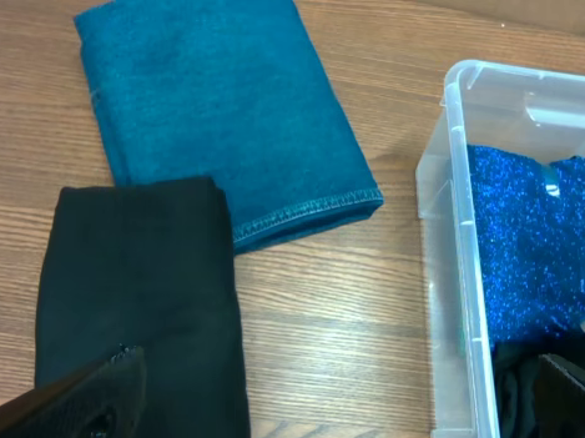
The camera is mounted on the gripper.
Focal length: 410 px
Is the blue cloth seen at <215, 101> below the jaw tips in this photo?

No.

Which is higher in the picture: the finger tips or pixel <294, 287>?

Pixel <294, 287>.

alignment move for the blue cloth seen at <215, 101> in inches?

4.6 inches to the left, 0.3 inches up.

